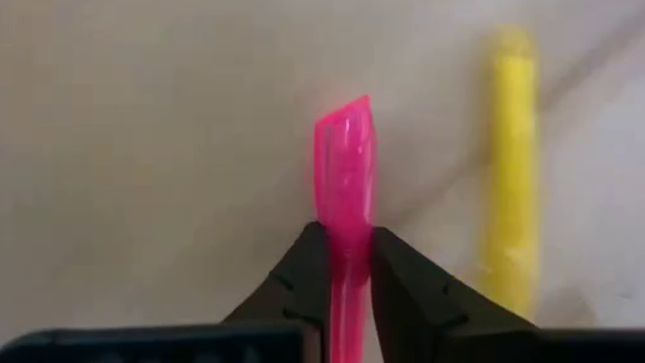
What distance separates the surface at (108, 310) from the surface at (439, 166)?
Approx. 9.4 centimeters
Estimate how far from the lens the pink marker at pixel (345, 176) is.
Approx. 10.3 centimeters
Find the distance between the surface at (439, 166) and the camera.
Approx. 11.1 centimeters
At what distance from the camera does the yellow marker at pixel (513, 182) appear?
Approx. 11.4 centimeters
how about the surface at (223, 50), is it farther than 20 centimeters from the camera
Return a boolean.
False
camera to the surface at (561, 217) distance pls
Approx. 12.5 centimeters
